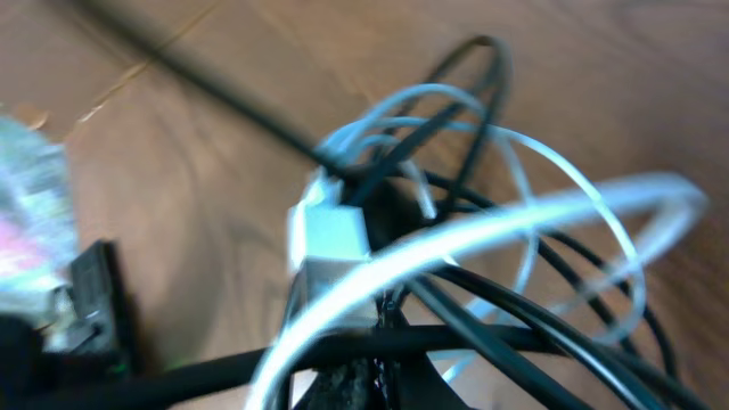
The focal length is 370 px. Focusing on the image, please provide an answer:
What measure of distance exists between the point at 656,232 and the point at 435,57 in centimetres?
28.7

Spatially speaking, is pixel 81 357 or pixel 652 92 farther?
pixel 81 357

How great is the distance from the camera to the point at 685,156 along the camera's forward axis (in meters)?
0.293

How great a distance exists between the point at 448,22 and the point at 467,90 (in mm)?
116

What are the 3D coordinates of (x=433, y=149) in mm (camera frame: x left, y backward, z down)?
(-75, -384, -56)

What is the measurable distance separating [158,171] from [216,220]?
165 mm

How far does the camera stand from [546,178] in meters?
0.328

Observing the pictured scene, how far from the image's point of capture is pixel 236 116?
53.2cm

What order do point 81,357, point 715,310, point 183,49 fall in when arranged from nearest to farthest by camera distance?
point 715,310 < point 81,357 < point 183,49

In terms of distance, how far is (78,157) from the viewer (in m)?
0.654

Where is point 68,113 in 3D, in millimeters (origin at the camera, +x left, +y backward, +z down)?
(563, -704, -173)

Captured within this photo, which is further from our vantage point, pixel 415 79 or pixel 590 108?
pixel 415 79

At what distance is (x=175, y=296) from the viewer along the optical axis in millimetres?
428

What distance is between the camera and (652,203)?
0.288 metres

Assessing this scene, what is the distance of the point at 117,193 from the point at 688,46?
28.24 inches

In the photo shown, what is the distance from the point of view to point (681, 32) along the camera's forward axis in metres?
0.339

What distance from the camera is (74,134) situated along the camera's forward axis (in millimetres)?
699

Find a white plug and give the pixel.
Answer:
(332,237)
